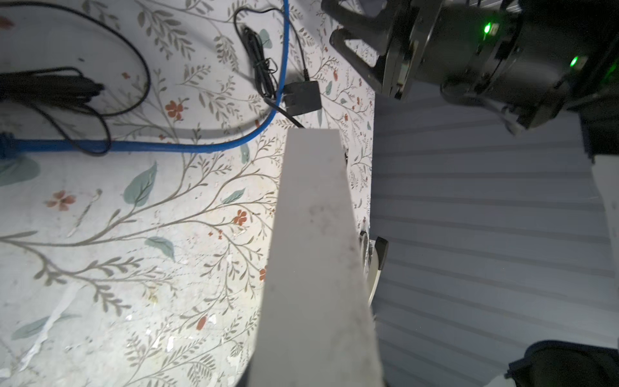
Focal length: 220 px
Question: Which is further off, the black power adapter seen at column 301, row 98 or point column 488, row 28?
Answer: the black power adapter seen at column 301, row 98

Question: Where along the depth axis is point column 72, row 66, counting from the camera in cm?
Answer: 12 centimetres

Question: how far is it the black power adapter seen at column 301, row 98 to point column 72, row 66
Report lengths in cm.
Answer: 20 centimetres

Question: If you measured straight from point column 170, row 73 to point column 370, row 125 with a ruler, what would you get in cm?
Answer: 46 centimetres

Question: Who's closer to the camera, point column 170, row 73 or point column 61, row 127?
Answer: point column 61, row 127

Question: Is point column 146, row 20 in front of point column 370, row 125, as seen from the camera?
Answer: yep

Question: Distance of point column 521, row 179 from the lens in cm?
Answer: 46 centimetres

